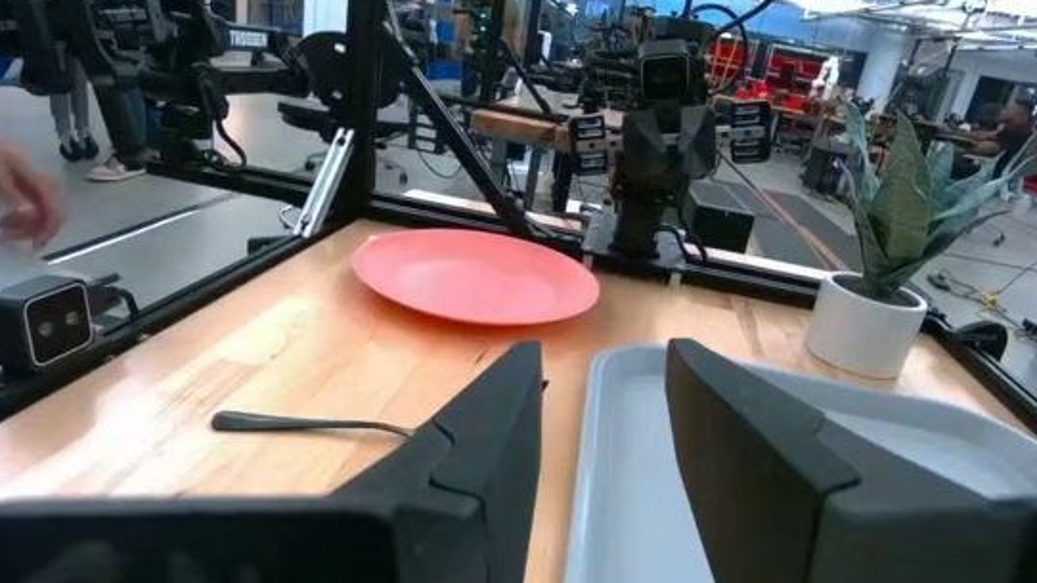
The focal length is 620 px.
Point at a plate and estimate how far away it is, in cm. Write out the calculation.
Location: (473, 278)
Opposite edges: (355, 257), (598, 298)
Size in pixels = √((598 - 355)² + (298 - 257)²) = 246 px
Actual size ≈ 23.6 cm
Depth = focal length · actual size / size in pixels = 620 · 23.6 / 246 = 59.5 cm
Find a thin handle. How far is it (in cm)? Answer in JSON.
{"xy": [232, 421], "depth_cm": 35.8}
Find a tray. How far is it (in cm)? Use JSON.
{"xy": [636, 564], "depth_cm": 31.6}
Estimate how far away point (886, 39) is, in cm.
435.8
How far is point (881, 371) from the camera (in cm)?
58.5
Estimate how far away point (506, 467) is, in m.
0.07
